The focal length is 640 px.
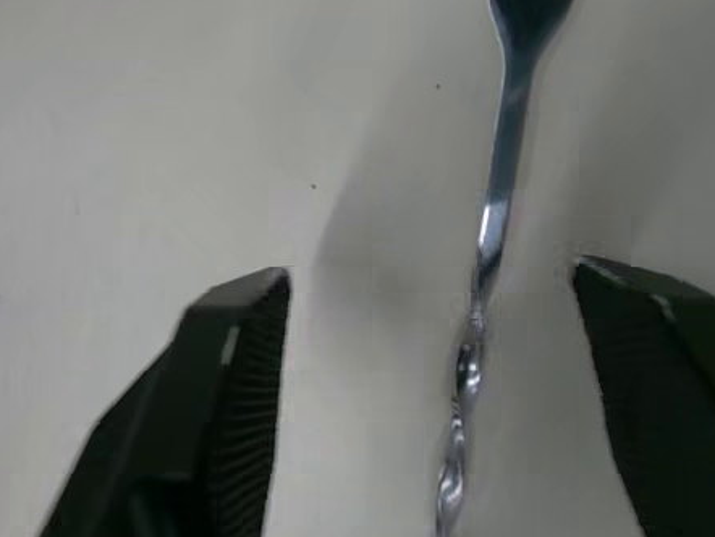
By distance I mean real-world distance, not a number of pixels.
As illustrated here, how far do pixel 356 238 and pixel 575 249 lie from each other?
3.6 centimetres

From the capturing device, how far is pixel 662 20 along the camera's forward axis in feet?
0.307

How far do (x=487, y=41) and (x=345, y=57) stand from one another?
24 mm

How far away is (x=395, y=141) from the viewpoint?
0.352ft

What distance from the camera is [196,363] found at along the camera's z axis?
69 millimetres

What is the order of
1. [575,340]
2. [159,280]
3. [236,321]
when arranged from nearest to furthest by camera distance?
1. [236,321]
2. [575,340]
3. [159,280]

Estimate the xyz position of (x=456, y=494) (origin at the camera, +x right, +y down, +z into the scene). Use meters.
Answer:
(0.017, 0.038, 0.108)

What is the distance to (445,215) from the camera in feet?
0.348

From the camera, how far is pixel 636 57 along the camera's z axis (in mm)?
95

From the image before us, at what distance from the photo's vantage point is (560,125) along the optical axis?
0.326ft

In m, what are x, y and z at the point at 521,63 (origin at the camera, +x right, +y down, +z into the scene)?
(0.027, -0.033, 0.100)

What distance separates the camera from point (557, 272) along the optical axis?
0.101 meters

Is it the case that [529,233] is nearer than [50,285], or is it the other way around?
[529,233]

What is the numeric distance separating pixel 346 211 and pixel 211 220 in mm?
26

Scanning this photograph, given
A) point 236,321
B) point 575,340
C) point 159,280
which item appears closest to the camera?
point 236,321

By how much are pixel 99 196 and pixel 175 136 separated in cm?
2.0

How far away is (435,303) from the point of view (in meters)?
0.108

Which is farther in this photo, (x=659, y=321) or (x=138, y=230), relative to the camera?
(x=138, y=230)

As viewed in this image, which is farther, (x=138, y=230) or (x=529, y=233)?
(x=138, y=230)

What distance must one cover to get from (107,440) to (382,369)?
5.3 cm

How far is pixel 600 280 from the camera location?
0.330ft

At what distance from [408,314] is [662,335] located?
43mm

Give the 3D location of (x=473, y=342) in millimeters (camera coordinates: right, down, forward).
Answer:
(19, 12, 106)
